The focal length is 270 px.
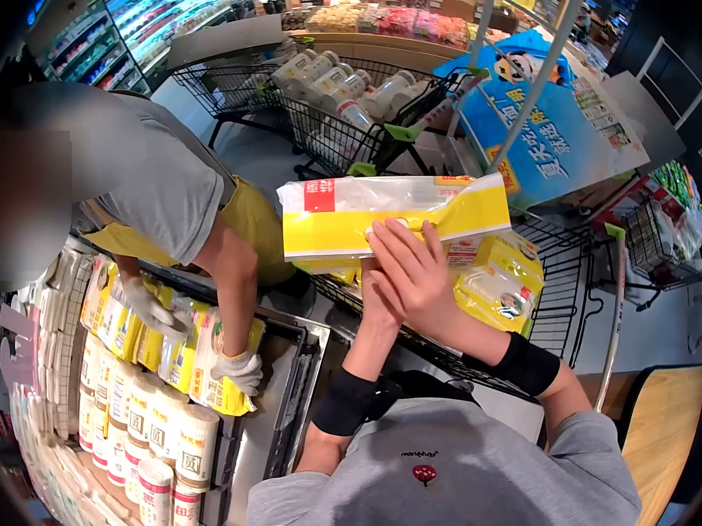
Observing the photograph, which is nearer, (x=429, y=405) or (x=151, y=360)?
(x=429, y=405)

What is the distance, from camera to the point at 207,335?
23.09 inches

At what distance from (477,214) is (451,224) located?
30mm

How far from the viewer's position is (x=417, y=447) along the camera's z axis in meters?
0.23

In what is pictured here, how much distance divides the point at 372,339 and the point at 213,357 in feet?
1.51

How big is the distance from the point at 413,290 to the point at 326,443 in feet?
0.81

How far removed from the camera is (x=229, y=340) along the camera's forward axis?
0.45 metres

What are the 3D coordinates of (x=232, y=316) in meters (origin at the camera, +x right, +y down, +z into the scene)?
(-0.193, 0.086, 0.404)

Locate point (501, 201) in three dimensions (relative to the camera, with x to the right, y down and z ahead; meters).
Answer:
(0.155, -0.064, 0.243)

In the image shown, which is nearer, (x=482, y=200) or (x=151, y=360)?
(x=482, y=200)

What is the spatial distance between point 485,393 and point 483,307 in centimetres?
77.0

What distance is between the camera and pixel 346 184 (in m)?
0.27

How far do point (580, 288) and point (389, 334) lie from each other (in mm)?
629

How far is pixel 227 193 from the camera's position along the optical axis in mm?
504

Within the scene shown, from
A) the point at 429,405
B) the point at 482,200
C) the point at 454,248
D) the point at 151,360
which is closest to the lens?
the point at 482,200

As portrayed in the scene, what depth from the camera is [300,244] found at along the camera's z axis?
0.898 feet

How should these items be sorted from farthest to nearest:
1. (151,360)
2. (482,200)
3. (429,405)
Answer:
(151,360), (429,405), (482,200)

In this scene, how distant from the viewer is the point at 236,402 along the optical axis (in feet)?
1.74

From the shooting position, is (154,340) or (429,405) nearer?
(429,405)

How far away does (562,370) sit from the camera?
0.26 m

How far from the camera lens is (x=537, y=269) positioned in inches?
28.33

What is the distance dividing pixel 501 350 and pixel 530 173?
100.9 centimetres

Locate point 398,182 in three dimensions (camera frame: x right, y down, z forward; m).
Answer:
(0.049, -0.083, 0.268)
